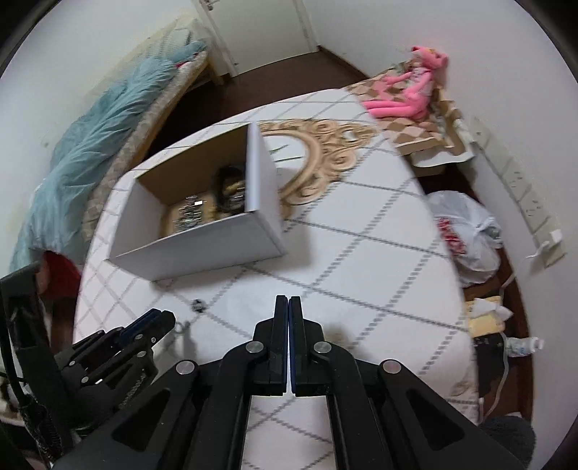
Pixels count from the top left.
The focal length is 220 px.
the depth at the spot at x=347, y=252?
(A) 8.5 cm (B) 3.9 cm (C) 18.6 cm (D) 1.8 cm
C
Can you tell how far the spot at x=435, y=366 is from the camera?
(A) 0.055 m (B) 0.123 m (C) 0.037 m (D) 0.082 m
B
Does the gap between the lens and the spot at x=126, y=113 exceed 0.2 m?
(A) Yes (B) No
A
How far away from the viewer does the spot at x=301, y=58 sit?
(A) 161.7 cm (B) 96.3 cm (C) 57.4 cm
A
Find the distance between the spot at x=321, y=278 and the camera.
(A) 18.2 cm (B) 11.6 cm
A
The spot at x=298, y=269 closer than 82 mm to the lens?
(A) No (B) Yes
A
